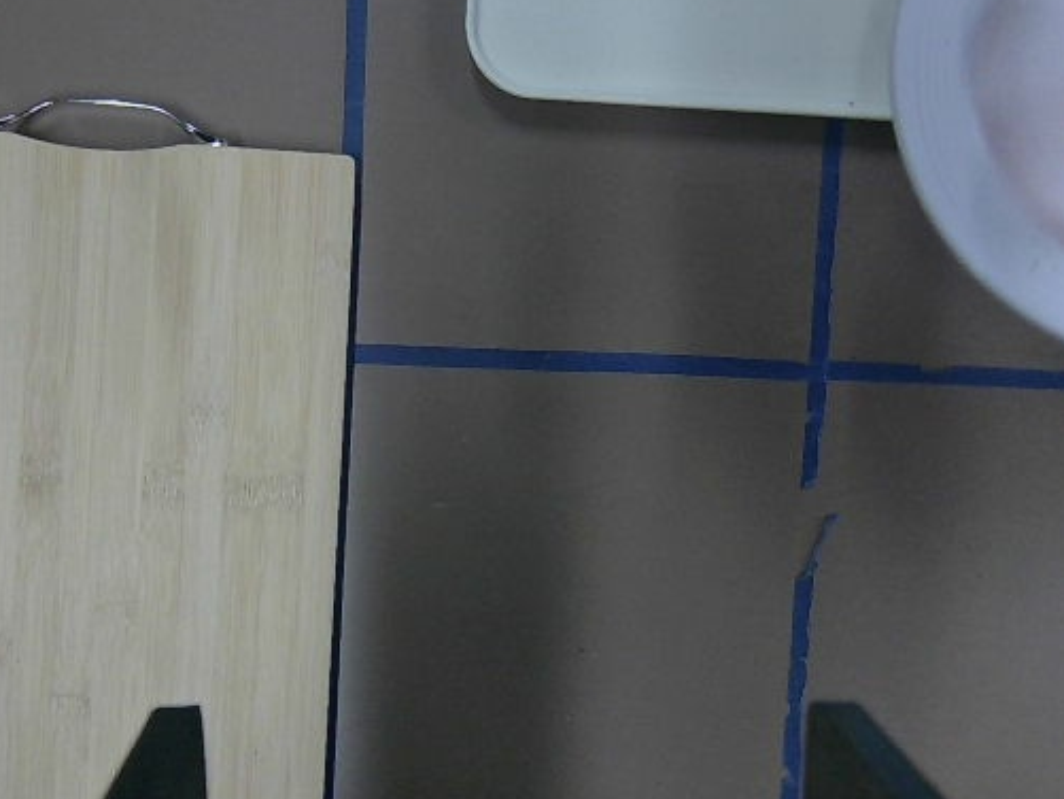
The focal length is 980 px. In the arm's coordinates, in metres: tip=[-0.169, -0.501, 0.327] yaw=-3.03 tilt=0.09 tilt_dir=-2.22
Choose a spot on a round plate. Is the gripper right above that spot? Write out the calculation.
Round plate: pixel (992, 60)
Spot straight below the gripper: (405, 465)
Error right in the picture ≈ 0.263 m
Error up in the picture ≈ 0.185 m
Picture right, in the arm's axes = (cos(yaw), sin(yaw)) = (cos(-3.03), sin(-3.03)) = (-0.994, -0.111)
Picture up, in the arm's axes = (-sin(yaw), cos(yaw)) = (0.111, -0.994)
Move = error right · picture right + error up · picture up = 0.263 · (-0.994, -0.111) + 0.185 · (0.111, -0.994) = (-0.241, -0.213) m
New position = tip + move = (-0.169, -0.501) + (-0.241, -0.213) = (-0.410, -0.714) m
Length of the move = √((-0.241)² + (-0.213)²) = 0.322 m
Lined up (within 0.02 m)? 0.322 ≥ 0.02, so no
